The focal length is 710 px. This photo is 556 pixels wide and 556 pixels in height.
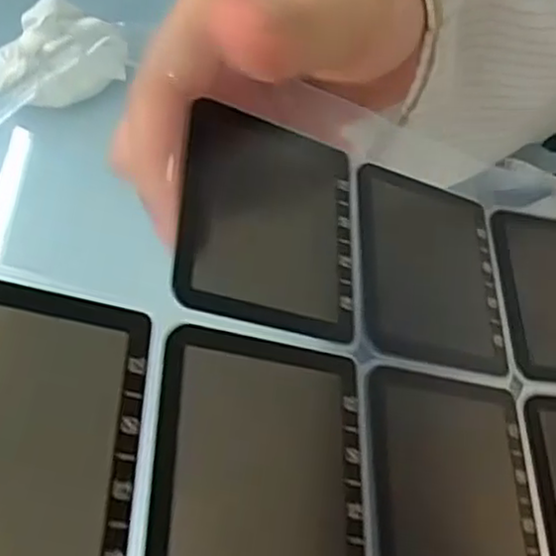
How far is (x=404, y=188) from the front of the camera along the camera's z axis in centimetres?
20.7

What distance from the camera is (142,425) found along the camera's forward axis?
142 mm

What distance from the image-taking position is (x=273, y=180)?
192 millimetres

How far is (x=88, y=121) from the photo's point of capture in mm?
375

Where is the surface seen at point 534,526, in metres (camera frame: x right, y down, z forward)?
(0.064, 0.061, 0.186)

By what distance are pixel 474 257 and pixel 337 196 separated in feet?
0.166

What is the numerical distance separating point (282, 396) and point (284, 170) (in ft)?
0.207

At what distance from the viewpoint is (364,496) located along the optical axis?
6.45 inches

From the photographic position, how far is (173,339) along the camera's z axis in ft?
0.500

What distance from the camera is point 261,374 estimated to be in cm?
16.1

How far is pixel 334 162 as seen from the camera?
0.641ft

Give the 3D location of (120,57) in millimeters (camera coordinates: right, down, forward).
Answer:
(-82, -114, 358)

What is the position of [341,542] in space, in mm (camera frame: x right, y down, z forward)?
(13, 55, 158)

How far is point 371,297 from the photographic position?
0.185 meters
